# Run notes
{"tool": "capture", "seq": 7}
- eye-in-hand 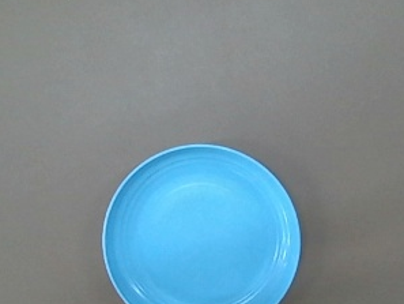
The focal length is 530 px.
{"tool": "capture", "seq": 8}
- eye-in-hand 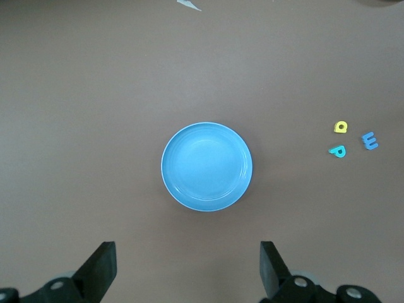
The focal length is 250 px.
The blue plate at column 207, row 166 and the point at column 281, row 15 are 0.35 m apart.
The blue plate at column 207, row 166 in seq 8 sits 0.55 m from the camera.
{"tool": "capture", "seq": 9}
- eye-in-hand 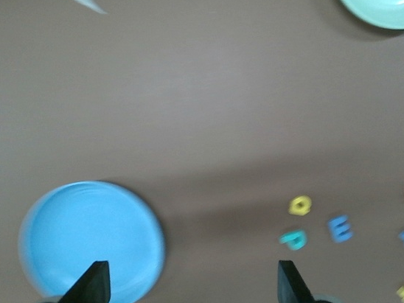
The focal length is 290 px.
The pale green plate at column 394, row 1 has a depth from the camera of 0.38 m.
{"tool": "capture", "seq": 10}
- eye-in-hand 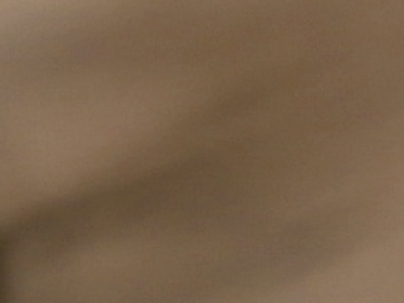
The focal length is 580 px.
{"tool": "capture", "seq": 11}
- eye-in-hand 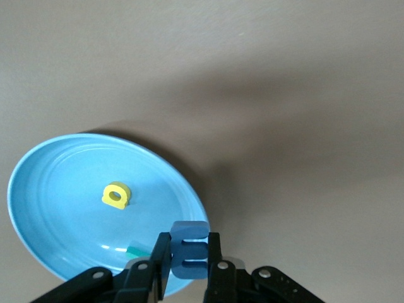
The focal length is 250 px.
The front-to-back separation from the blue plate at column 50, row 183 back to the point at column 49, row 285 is 0.07 m.
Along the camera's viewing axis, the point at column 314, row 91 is 0.19 m out.
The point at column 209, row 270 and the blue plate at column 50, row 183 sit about 0.20 m from each other.
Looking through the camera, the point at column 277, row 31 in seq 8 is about 0.51 m away.
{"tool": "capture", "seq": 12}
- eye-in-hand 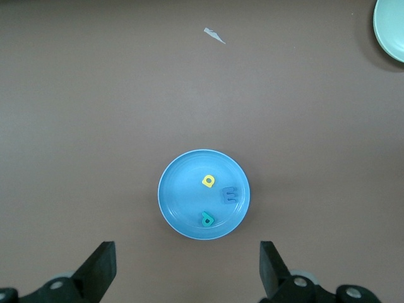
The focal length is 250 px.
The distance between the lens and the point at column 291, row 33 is 0.52 m.
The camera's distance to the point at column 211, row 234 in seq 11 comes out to 0.16 m.
